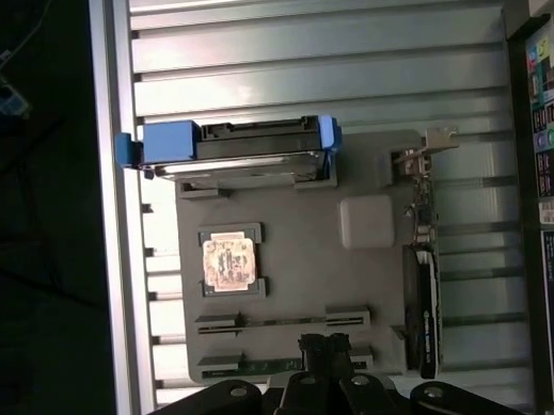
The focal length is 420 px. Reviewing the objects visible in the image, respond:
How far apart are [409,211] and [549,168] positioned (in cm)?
11.7

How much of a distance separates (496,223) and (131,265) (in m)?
0.33

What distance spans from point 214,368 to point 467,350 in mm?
218

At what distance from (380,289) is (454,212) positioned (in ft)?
0.31

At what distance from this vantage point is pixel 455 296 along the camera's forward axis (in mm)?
358

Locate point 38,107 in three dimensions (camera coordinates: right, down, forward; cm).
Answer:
(-70.8, -29.9, 127.7)

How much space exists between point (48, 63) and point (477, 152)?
4.318 ft

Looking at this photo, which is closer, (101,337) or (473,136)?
(473,136)

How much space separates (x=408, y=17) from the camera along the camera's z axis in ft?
1.20

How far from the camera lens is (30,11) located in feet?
4.26

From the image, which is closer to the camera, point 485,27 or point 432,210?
point 432,210

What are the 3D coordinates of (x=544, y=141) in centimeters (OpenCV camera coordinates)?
(21.3, -5.3, 32.2)

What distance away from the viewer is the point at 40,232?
126.6cm

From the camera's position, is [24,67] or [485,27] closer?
[485,27]

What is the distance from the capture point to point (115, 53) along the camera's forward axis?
1.296 ft

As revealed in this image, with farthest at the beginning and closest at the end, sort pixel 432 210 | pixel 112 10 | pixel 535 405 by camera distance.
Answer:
pixel 112 10 → pixel 535 405 → pixel 432 210

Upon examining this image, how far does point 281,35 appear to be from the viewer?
0.38 m

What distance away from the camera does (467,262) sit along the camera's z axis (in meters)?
0.36

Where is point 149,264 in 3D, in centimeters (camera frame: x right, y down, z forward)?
(-11.4, 5.1, 38.5)

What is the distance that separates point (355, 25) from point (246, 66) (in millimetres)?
105

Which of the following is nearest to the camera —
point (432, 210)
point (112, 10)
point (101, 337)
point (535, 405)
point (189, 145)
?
point (189, 145)

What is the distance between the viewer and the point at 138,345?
386mm

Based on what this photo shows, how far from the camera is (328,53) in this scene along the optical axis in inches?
14.67
